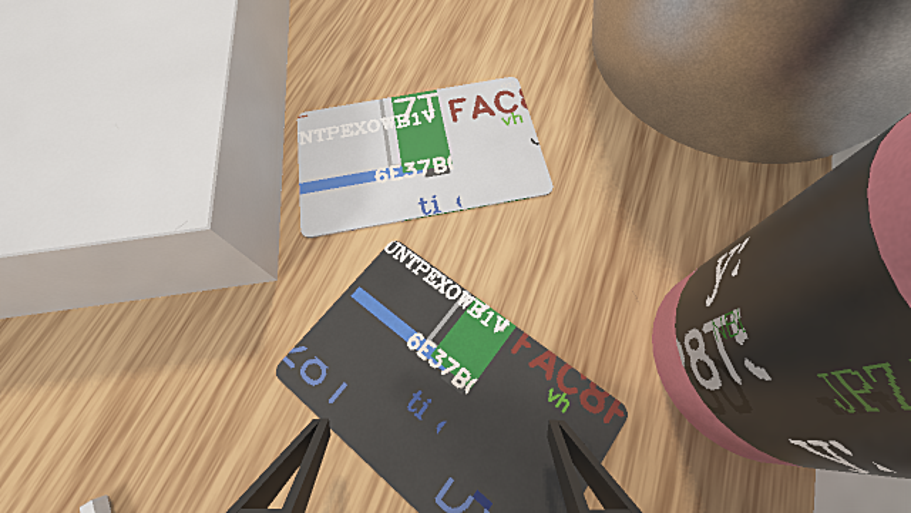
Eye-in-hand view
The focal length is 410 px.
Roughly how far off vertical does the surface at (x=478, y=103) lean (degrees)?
90°.
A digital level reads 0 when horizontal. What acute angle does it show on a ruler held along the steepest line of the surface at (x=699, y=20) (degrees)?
84°.
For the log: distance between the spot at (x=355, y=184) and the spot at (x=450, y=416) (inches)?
3.2 inches.
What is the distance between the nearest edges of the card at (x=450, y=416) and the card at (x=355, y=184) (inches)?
0.3 inches.
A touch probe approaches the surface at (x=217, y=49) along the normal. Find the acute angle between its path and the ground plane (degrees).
90°.
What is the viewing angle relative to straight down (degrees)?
23°.
